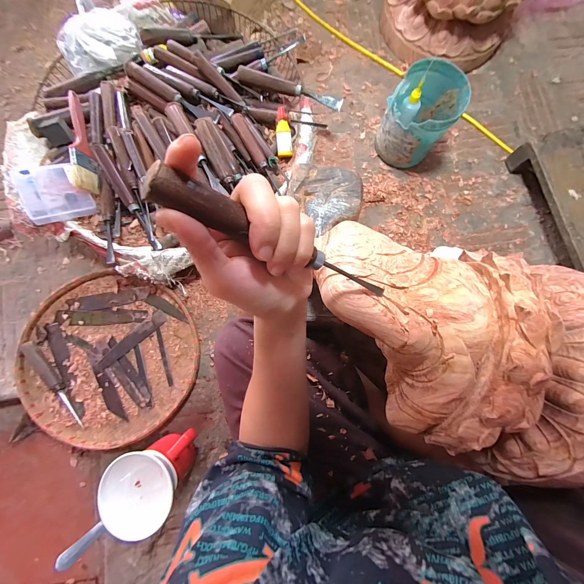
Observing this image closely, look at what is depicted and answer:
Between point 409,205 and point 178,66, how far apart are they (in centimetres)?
48.7

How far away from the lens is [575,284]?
277mm

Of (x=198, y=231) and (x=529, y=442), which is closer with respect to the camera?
(x=198, y=231)

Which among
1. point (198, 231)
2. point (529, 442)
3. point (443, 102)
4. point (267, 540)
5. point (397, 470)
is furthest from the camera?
point (443, 102)

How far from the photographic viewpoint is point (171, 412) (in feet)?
1.468

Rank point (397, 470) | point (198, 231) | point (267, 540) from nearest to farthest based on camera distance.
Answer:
point (198, 231) → point (267, 540) → point (397, 470)

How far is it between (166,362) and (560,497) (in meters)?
0.548

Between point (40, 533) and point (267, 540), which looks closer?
point (267, 540)

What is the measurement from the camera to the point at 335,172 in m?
0.340

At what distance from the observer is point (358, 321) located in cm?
24.1

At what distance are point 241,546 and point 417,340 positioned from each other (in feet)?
0.686

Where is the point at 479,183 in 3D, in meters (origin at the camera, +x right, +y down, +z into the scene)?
(0.358, -0.207, 0.511)

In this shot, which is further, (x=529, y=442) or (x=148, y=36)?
(x=148, y=36)

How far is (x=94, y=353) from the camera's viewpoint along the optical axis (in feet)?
1.560

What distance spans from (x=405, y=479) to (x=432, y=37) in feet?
2.357

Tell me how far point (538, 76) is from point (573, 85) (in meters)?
0.067

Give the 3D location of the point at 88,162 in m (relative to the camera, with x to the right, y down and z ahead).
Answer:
(-0.326, -0.208, 0.428)

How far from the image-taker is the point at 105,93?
1.501 ft

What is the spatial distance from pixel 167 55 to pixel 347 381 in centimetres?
61.8

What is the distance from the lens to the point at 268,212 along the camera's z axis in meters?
0.151

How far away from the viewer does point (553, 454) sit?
0.246m

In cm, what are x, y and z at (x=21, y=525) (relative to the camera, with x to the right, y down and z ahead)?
(-49.5, 42.6, 48.7)

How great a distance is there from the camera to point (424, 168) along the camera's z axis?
0.512 meters
